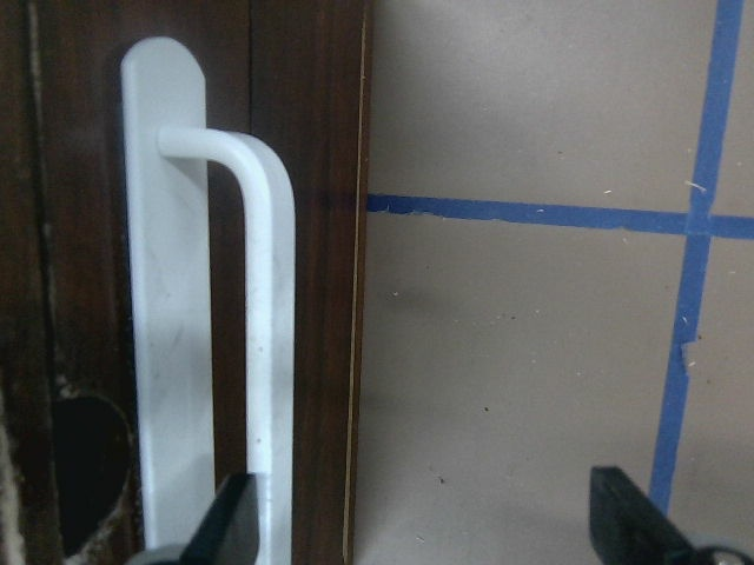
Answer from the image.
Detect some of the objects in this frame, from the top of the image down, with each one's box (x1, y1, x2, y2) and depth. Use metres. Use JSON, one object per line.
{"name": "dark brown wooden door", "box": [0, 0, 368, 565], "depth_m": 0.203}
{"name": "blue tape", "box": [649, 0, 743, 513], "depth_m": 0.231}
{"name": "white door handle", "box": [121, 38, 295, 565], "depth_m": 0.133}
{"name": "blue tape", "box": [366, 194, 687, 234], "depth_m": 0.247}

